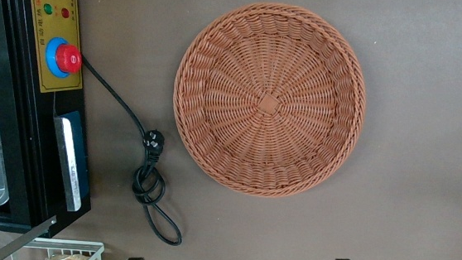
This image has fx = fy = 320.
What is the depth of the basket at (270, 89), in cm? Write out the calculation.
Real size ≈ 29.0 cm
Opposite edges: (269, 3), (269, 196)
Size in the image = 196 − 3 = 193 px
Depth = focal length × real size / size in the image = 320 × 29.0 / 193 = 48.1 cm
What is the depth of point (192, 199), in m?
0.602
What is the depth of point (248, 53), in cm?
51.0
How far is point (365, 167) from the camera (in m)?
0.561
